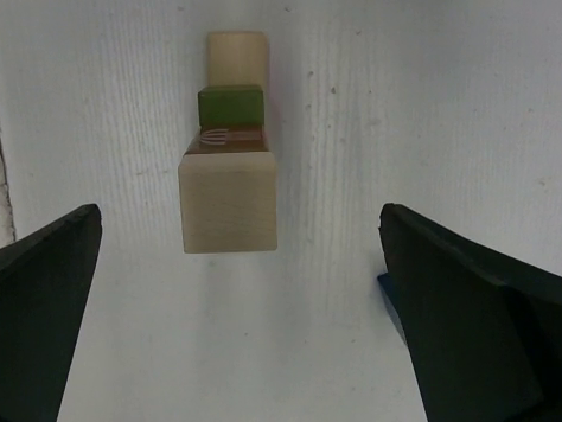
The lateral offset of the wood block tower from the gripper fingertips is 4 mm left.
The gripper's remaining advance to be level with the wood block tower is 7 mm.
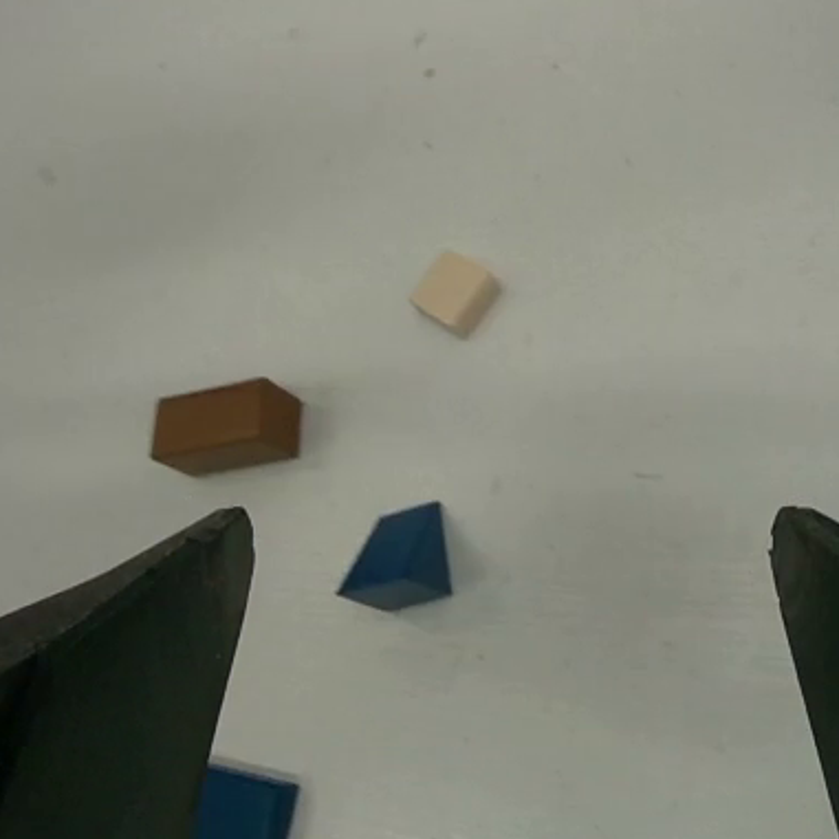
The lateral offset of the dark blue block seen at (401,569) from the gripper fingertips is 44 mm left.
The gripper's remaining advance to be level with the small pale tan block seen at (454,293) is 198 mm.
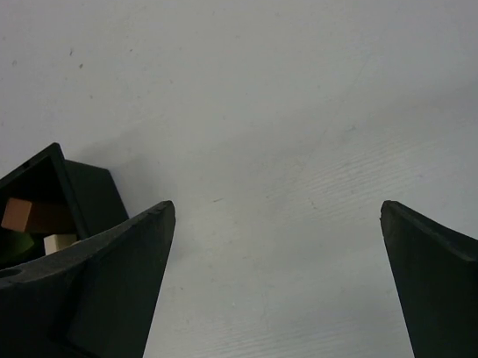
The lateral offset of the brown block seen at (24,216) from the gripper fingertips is 242 mm left.
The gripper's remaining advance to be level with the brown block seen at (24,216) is 84 mm.
